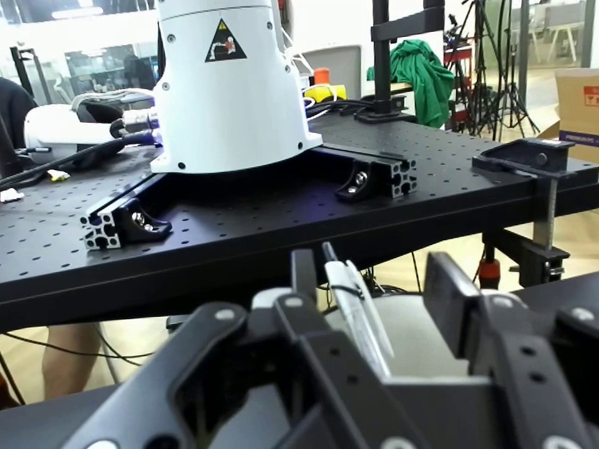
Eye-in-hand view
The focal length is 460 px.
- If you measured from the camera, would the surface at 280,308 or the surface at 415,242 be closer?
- the surface at 280,308
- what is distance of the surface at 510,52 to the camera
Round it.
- 4.4 meters
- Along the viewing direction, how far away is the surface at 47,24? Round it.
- 4.2 meters
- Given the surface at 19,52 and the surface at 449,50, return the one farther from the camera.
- the surface at 449,50
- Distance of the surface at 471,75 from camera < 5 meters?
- yes
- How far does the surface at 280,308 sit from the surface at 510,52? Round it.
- 4.9 meters
